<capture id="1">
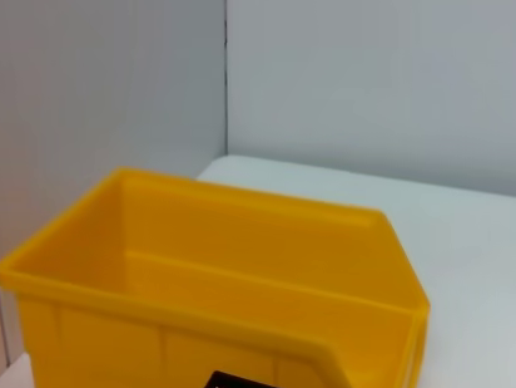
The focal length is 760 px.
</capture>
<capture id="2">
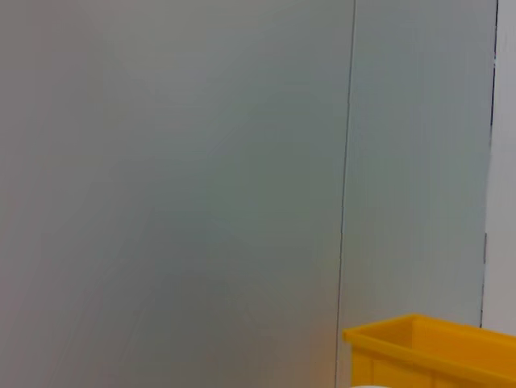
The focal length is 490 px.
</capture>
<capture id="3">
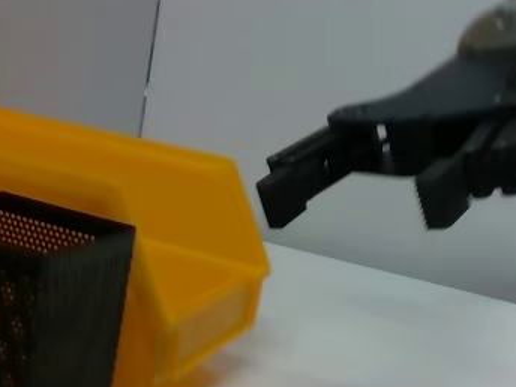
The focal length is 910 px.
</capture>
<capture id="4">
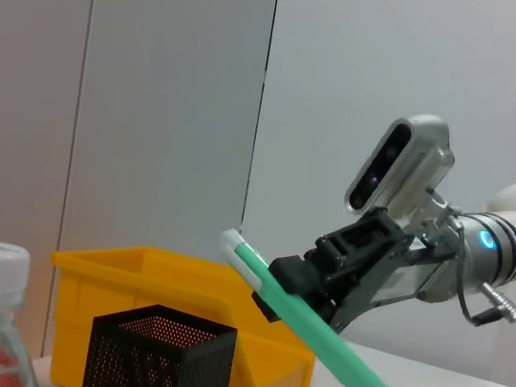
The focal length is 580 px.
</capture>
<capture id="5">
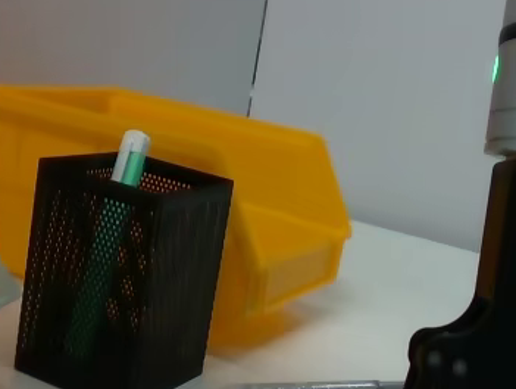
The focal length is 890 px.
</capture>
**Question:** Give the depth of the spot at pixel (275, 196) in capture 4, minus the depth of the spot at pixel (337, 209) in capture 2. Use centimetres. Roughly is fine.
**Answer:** 38

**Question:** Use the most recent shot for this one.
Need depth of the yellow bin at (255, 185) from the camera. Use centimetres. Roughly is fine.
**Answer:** 63

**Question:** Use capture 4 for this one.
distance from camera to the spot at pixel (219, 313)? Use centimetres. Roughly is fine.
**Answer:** 44

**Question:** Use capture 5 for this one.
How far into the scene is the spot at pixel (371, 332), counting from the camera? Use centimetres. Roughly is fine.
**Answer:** 61

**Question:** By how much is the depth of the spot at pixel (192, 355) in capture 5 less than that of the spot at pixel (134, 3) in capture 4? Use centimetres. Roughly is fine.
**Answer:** 18

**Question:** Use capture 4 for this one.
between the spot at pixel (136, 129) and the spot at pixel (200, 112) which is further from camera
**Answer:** spot at pixel (200, 112)

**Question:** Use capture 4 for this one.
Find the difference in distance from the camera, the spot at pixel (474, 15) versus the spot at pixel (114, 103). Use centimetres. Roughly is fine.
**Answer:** 20

